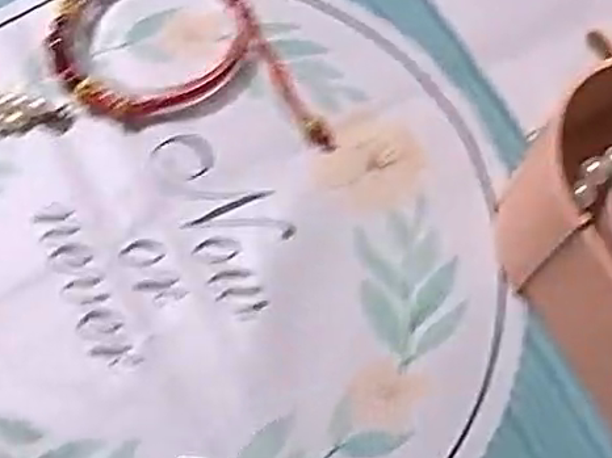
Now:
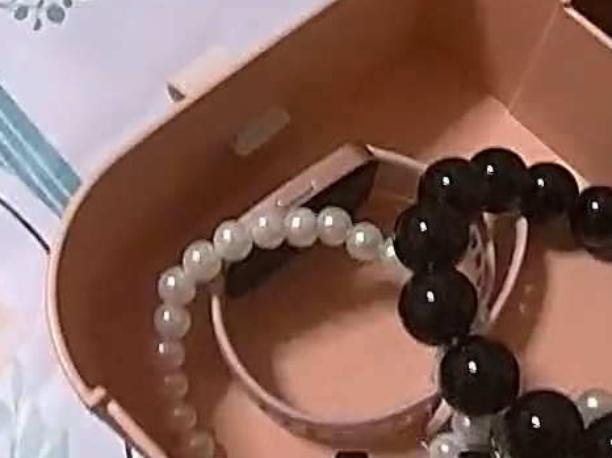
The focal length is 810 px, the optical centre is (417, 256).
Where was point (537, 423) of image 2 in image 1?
out of view
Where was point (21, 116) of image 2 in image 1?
[436, 14]
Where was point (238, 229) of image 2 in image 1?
out of view
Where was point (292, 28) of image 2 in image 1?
out of view
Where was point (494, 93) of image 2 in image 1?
out of view
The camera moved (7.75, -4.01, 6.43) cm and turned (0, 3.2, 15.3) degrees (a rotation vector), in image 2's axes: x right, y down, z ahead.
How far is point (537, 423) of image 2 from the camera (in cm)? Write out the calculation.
Same point in image 1: out of view, so can't triangulate
Depth ~ 14.6 cm
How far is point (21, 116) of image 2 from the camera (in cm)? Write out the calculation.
Same point in image 1: (436, 14)
Lens distortion: too large to triangulate
Depth ~ 19.9 cm
